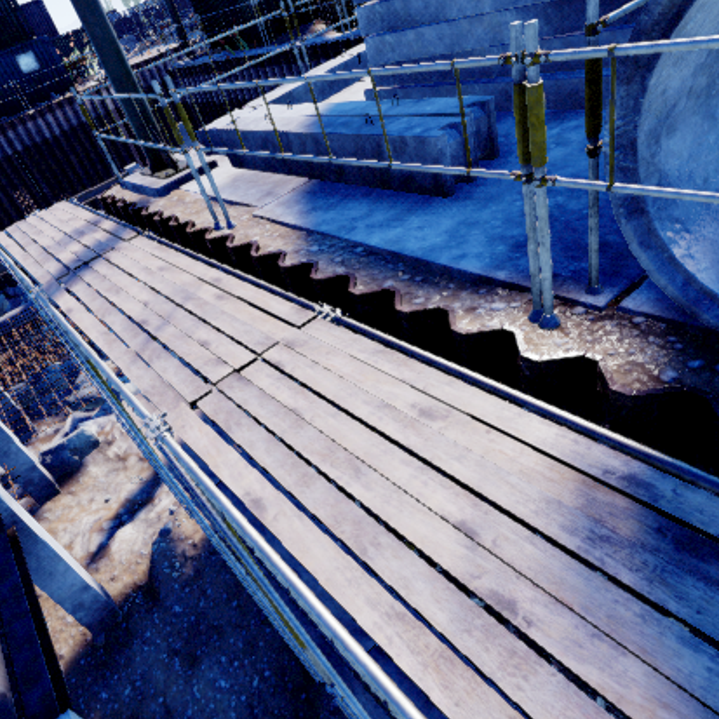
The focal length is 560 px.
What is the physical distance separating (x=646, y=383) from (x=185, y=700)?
9453mm

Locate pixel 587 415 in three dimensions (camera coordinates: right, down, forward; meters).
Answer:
(1.22, 0.31, 3.03)

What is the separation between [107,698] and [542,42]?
12.0 metres

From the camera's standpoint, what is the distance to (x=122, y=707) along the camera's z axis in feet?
30.7

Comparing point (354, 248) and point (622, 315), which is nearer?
point (622, 315)

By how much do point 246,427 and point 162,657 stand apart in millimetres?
8601

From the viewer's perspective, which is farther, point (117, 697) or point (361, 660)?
point (117, 697)

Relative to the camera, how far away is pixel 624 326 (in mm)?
2960

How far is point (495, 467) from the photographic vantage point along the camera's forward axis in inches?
101

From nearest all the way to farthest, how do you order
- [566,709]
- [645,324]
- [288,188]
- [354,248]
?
[566,709] → [645,324] → [354,248] → [288,188]

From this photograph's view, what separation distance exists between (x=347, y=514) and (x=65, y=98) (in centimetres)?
3287

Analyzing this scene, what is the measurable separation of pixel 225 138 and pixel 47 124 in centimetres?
2658

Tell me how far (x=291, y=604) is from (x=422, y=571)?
17.1ft

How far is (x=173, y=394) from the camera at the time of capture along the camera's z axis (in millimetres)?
3872

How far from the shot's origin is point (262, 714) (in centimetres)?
837

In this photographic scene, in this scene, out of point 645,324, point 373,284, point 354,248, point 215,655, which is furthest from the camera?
point 215,655

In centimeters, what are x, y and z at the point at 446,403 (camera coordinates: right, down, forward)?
(47, 25, 302)

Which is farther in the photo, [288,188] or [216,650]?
[216,650]

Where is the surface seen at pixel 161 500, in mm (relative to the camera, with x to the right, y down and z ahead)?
(-4853, 3477, 13170)

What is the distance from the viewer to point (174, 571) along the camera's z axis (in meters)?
10.5

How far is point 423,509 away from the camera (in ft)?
8.10

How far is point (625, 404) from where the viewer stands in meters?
2.57

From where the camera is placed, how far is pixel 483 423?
285cm
